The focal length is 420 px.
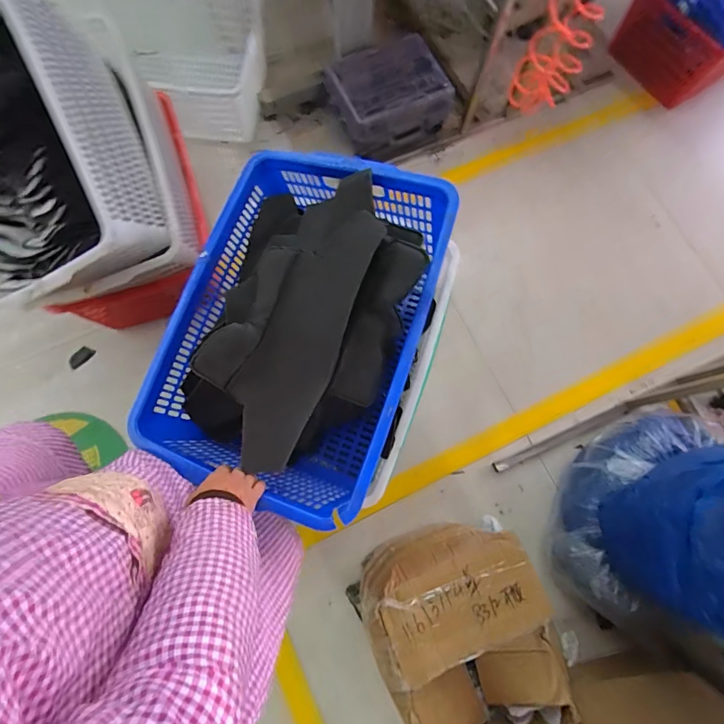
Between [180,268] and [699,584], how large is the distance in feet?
3.937

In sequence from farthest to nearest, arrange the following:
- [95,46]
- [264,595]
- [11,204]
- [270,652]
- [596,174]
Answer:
[596,174], [95,46], [11,204], [264,595], [270,652]

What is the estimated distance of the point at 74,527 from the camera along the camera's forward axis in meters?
0.360

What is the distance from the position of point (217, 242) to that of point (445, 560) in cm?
73.4

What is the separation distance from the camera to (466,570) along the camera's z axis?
2.663 feet

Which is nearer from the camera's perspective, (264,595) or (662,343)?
(264,595)

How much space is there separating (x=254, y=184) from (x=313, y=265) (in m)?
0.269

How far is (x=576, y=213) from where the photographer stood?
138.0 cm

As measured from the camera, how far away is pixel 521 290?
1307 millimetres

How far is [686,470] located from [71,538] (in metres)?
1.031

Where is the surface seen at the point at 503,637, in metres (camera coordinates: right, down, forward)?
(0.259, 0.503, 0.774)

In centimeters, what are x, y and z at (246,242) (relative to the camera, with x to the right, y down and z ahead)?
(-22.8, -23.5, 83.3)

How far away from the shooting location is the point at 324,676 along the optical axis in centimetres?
101.4

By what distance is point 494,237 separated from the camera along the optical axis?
4.323 feet

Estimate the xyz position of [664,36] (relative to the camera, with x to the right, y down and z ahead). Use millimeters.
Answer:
(1029, -1106, 1440)

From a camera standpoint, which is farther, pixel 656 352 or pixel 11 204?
pixel 656 352

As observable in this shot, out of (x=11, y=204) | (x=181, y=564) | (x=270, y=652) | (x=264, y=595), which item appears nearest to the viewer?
(x=181, y=564)

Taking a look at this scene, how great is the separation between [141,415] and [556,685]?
0.902m

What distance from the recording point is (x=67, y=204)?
31.17 inches

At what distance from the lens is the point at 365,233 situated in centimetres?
61.4

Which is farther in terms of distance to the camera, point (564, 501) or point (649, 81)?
point (649, 81)

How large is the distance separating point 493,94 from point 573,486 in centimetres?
124.4

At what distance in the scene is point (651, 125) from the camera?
4.920 feet
